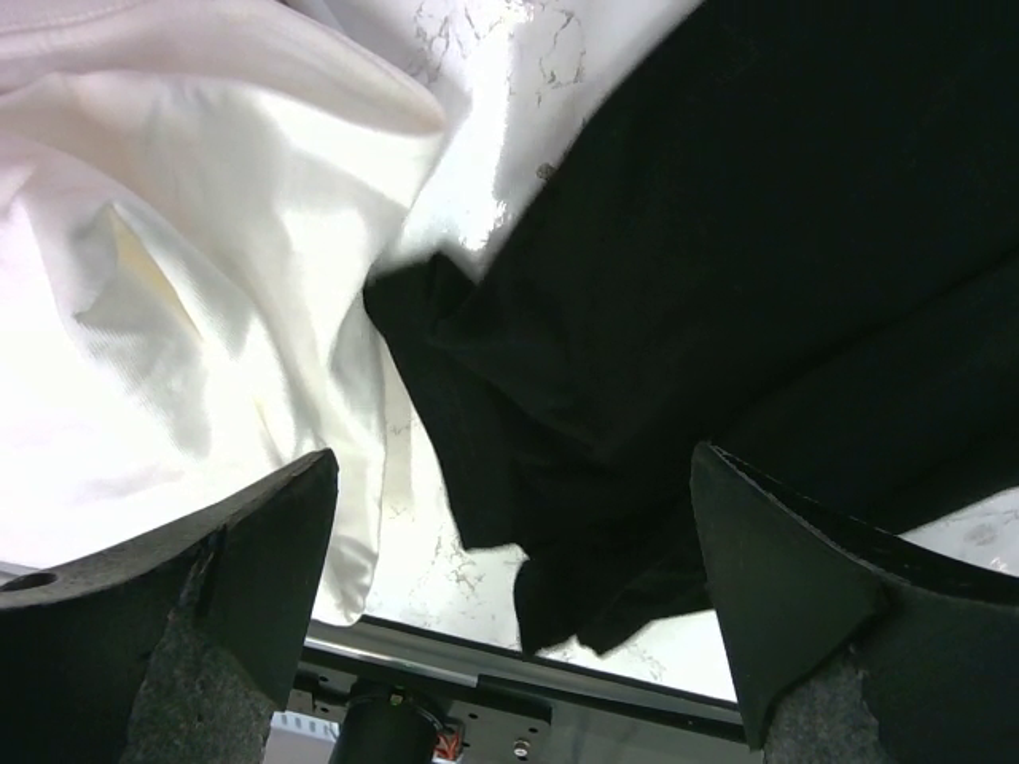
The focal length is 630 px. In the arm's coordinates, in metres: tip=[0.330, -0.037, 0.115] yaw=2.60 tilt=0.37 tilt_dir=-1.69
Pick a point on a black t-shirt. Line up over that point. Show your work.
Black t-shirt: pixel (749, 287)
Spot straight below the gripper: (554, 299)
Error right in the image ≈ 0.069 m
Error up in the image ≈ 0.008 m
Image right, in the arm's axes = (cos(yaw), sin(yaw)) = (cos(2.60), sin(2.60)) = (-0.857, 0.516)
Image up, in the arm's axes = (-sin(yaw), cos(yaw)) = (-0.516, -0.857)
Move = error right × image right + error up × image up = 0.069 × (-0.857, 0.516) + 0.008 × (-0.516, -0.857) = (-0.063, 0.029) m
Target = tip + move = (0.330, -0.037) + (-0.063, 0.029) = (0.267, -0.008) m
Distance to move = √((-0.063)² + 0.029²) = 0.069 m
Lined up already (within 0.02 m)? 0.069 ≥ 0.02, so no
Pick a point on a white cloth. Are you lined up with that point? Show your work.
White cloth: pixel (175, 319)
Spot straight below the gripper: (554, 299)
Error right in the image ≈ -0.092 m
Error up in the image ≈ 0.024 m (measured in the arm's xy plane; from this camera angle, the point appears below the landing spot)
Image right, in the arm's axes = (cos(yaw), sin(yaw)) = (cos(2.60), sin(2.60)) = (-0.857, 0.516)
Image up, in the arm's axes = (-sin(yaw), cos(yaw)) = (-0.516, -0.857)
Move = error right × image right + error up × image up = -0.092 × (-0.857, 0.516) + 0.024 × (-0.516, -0.857) = (0.066, -0.068) m
Target = tip + move = (0.330, -0.037) + (0.066, -0.068) = (0.396, -0.105) m
Distance to move = √(0.066² + (-0.068)²) = 0.095 m
Lined up (within 0.02 m)? 0.095 ≥ 0.02, so no
